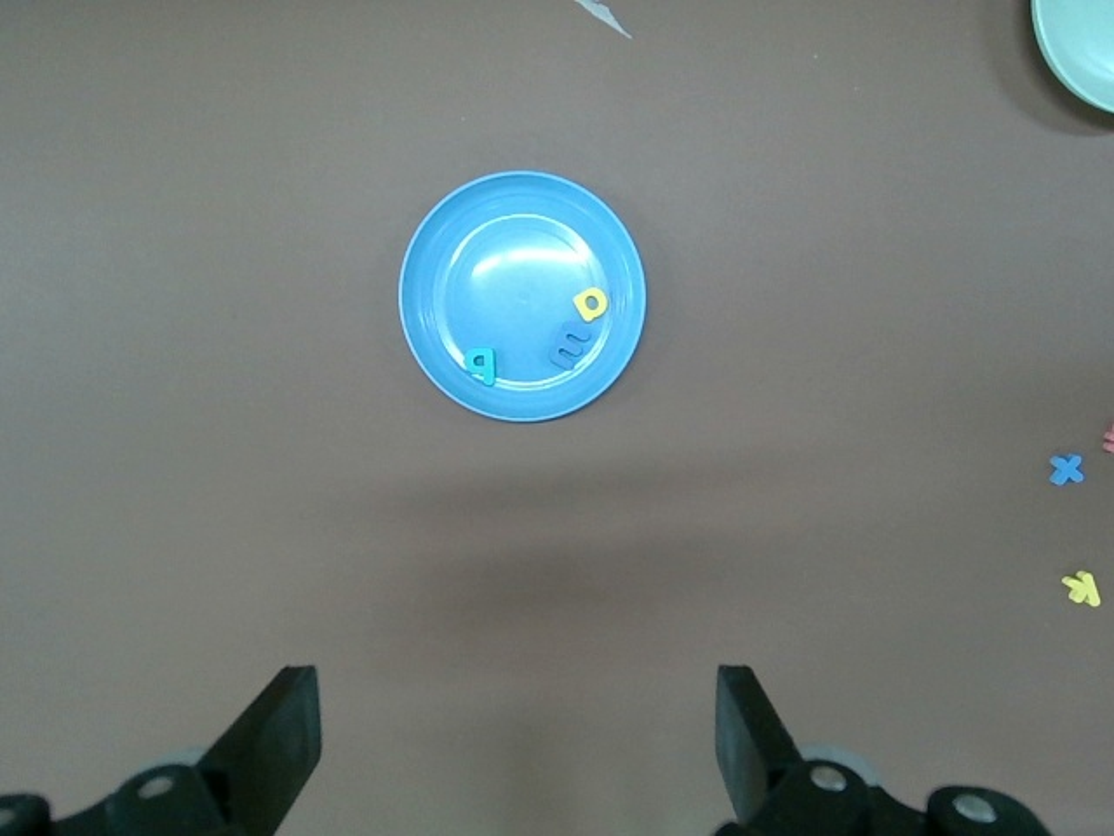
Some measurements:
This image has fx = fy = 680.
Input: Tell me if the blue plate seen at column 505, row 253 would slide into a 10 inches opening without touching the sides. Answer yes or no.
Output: yes
